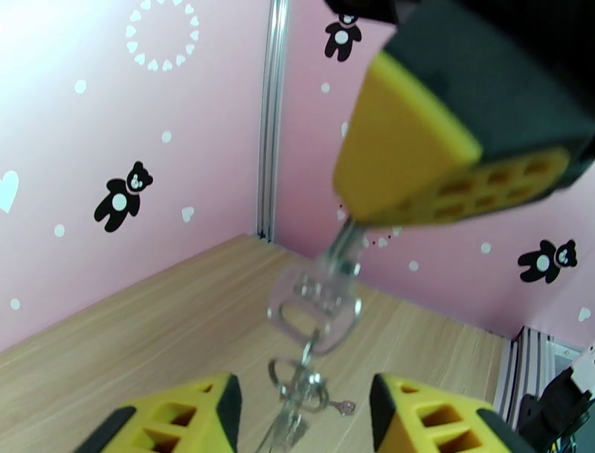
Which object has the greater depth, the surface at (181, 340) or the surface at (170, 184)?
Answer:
The surface at (170, 184).
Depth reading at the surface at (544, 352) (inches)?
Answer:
17.6 inches.
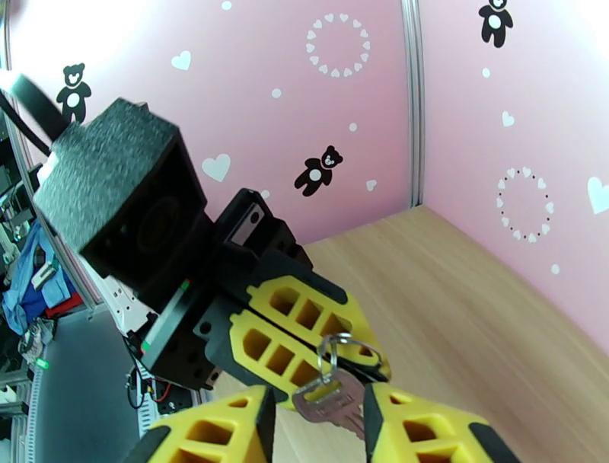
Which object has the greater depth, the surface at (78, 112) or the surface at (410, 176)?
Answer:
The surface at (410, 176).
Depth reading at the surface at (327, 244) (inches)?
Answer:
32.3 inches.
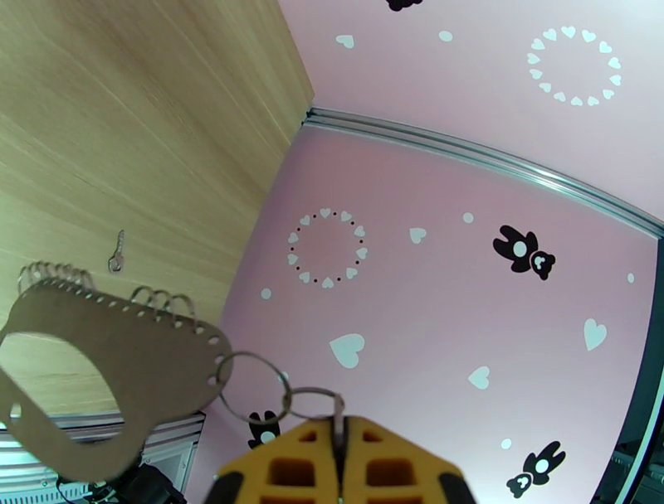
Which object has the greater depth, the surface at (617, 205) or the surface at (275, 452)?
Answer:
The surface at (617, 205).
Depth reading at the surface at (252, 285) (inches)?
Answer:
28.2 inches.
